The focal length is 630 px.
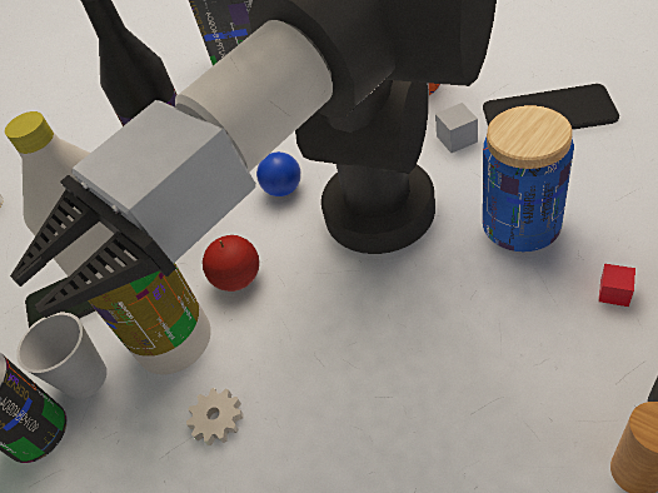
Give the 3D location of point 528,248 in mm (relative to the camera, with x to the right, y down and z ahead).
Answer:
(213, 2, 677)

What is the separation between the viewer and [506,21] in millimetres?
962

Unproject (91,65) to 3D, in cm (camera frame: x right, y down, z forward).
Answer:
(-42.3, -32.3, 110.3)

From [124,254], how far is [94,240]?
0.258m

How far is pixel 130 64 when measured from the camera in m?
0.679

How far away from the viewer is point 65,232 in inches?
11.68

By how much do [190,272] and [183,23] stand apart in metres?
0.595

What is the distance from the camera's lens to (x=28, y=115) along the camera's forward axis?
0.467 meters

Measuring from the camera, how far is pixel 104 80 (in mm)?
693

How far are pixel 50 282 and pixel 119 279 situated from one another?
0.584m

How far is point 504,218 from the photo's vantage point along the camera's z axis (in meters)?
0.653

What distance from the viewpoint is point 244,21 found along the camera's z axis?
3.083 feet

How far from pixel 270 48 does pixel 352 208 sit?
419 millimetres

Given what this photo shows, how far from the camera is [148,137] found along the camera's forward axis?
0.297 meters

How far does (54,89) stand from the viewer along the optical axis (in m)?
1.075

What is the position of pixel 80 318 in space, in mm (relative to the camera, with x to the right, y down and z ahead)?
(-295, 85, 739)
